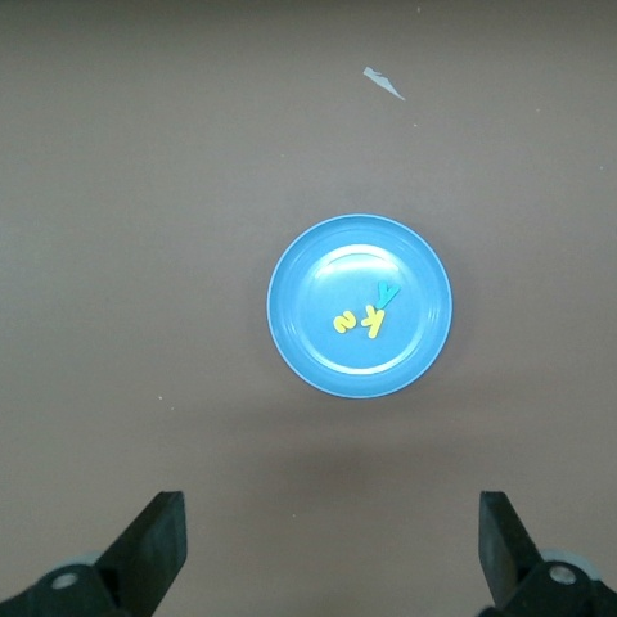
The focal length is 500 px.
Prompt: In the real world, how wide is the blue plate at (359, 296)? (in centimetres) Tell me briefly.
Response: Best guess: 19.7 centimeters.

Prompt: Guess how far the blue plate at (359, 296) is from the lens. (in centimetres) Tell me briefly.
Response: Roughly 55.0 centimeters from the viewpoint.

